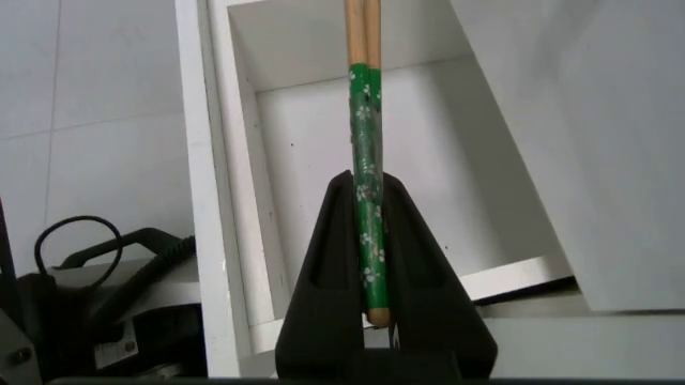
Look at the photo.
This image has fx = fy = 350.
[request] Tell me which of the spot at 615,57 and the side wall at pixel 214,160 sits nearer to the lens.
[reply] the spot at 615,57
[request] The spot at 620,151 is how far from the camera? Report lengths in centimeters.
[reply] 16.1 cm
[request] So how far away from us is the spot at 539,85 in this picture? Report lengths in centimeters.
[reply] 20.3 cm
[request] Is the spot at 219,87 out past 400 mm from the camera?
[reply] no
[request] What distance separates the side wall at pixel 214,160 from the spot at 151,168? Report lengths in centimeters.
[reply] 68.2 cm
